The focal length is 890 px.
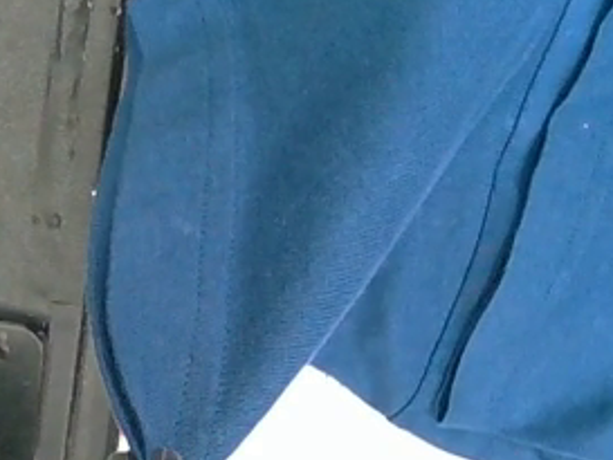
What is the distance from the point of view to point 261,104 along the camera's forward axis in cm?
23.1

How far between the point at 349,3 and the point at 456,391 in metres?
0.12

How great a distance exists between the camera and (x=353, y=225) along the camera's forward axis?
0.721ft

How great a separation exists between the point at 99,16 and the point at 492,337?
15.6 cm

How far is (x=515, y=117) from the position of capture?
0.917 ft

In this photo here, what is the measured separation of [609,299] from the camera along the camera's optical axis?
299 mm

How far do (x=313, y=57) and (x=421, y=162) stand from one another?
0.128ft

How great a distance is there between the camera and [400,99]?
0.23m

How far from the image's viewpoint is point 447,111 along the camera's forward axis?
0.801ft

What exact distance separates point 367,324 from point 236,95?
9.5cm

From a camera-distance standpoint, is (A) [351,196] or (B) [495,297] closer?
(A) [351,196]

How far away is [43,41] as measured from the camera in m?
0.26

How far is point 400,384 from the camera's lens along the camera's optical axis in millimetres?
292

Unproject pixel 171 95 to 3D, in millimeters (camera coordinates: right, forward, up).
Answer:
(-33, 219, 33)

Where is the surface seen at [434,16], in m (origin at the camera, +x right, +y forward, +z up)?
(0.032, 0.246, 0.054)

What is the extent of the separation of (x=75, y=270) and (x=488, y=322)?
132 mm

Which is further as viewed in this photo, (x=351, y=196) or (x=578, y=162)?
(x=578, y=162)

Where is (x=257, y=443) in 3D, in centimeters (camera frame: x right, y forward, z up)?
(-1.7, 30.1, -7.4)

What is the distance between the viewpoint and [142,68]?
0.22 meters
